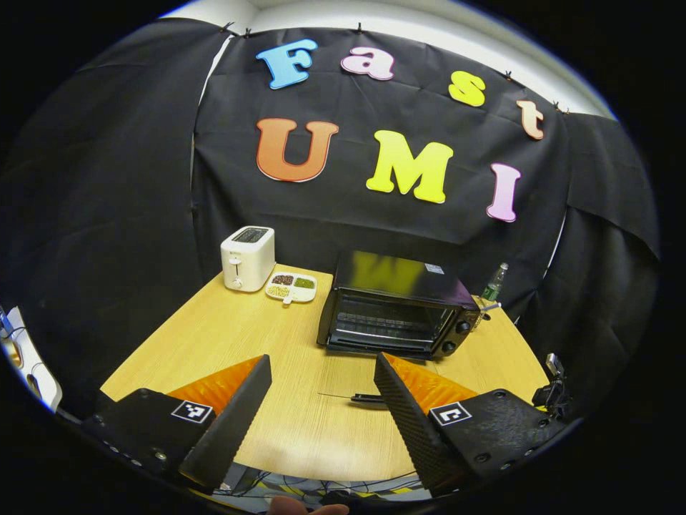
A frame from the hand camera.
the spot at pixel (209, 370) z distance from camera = 33 centimeters
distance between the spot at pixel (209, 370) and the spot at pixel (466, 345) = 64 centimeters
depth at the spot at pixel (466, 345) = 53 centimeters
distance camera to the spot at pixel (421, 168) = 82 centimeters
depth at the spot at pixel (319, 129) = 73 centimeters
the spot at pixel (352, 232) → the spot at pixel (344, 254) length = 32 centimeters
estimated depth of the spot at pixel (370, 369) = 44 centimeters
